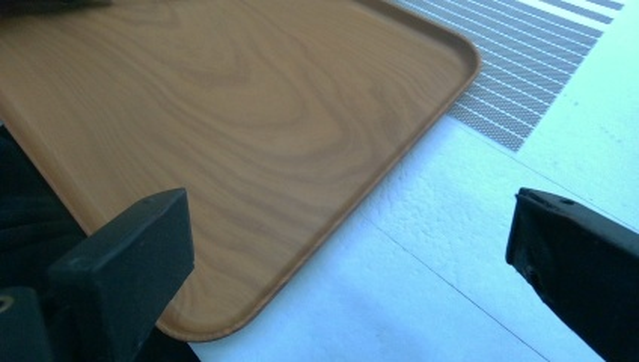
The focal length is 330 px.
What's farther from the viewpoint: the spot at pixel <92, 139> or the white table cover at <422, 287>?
the spot at pixel <92, 139>
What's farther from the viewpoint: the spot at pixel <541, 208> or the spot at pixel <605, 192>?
the spot at pixel <605, 192>
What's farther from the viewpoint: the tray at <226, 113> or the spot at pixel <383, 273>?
the tray at <226, 113>
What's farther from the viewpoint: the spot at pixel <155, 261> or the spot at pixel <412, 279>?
the spot at pixel <412, 279>
